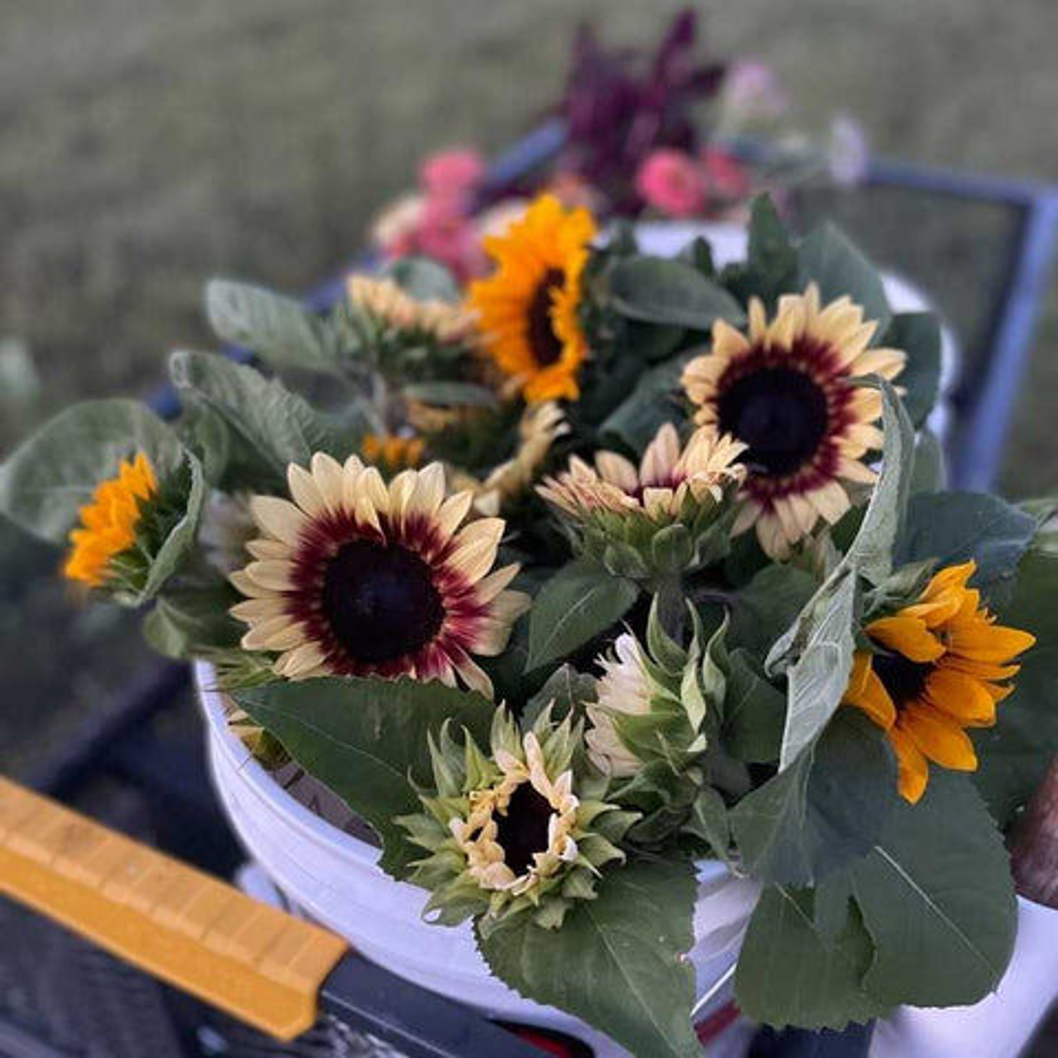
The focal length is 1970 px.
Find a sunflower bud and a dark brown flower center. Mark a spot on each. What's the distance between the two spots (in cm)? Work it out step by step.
Sunflower bud: pixel (514, 825), depth ~ 84.1 cm
Dark brown flower center: pixel (380, 600), depth ~ 91.7 cm
Difference across the image ~ 11.3 cm
Depth difference = 91.7 - 84.1 = 7.6 cm
Straight-line distance = sqrt(difference across the image**2 + depth difference**2) = sqrt(11.3**2 + 7.6**2) = 13.6 cm
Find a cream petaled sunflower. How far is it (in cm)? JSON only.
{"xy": [375, 578], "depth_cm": 91.9}
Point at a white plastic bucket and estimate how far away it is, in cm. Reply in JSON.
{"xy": [397, 907], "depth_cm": 87.9}
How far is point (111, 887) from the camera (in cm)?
91.6
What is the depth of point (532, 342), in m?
1.115
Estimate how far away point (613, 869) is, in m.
0.848
